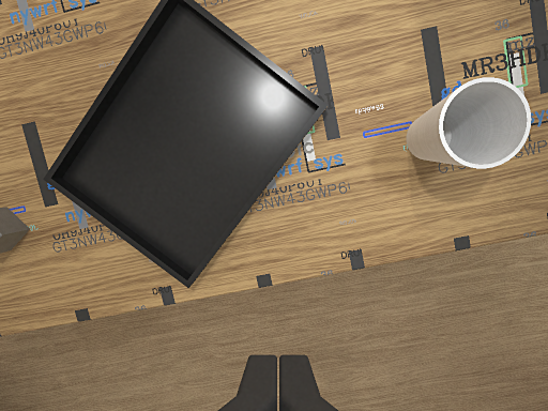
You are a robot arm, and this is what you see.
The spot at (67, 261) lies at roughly 0.35 m from the camera.
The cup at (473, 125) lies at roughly 0.28 m from the camera.
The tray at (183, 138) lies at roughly 0.33 m from the camera.
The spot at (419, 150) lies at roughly 0.29 m from the camera.
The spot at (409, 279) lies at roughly 1.09 m from the camera.
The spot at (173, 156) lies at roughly 0.33 m from the camera.
